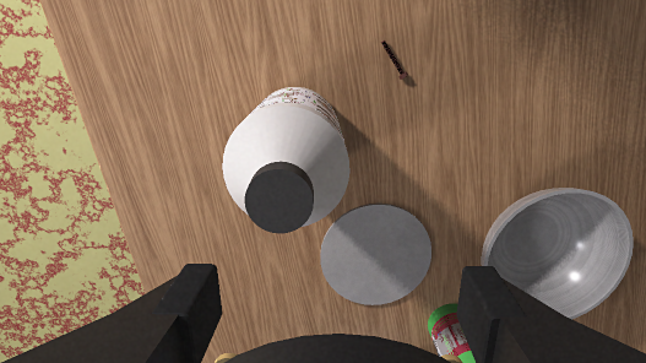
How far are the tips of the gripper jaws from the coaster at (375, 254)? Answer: 26.7 cm
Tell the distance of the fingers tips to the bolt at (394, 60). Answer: 25.1 cm
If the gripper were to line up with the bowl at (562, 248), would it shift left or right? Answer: right
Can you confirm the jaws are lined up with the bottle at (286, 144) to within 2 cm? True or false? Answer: false
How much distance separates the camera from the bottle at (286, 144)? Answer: 20.4 cm
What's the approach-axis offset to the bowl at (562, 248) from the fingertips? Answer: 24.8 cm
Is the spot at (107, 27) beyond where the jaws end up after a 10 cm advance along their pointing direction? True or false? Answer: true
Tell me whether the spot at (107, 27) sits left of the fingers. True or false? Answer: true
